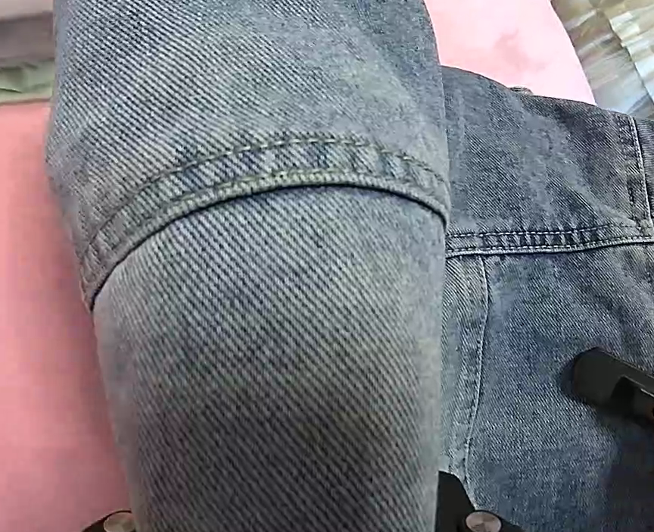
### What is the distance between the camera and the surface at x=583, y=370 (cm)?
about 15.5 cm

### How far apart are the surface at x=409, y=500 and the surface at x=140, y=205 in real space, point to point (cm)?
about 6.4 cm

### How far does the camera sit from the surface at x=140, y=205 (cm)?
about 7.1 cm

### What's the distance to the surface at x=7, y=107 from the camera position (cm)?
about 29.4 cm

### From where this photo was taken, how far away is the surface at x=192, y=32 (cm)?
about 7.9 cm

### How far away from the viewer does the surface at x=534, y=88 sit (cm)?
about 60.4 cm

### Checking: how far is the surface at x=28, y=47 from my camera right now (cm)?
about 29.5 cm

### Tell me if the surface at x=409, y=500 is nearer to the camera than 4 cm. Yes or no?
no

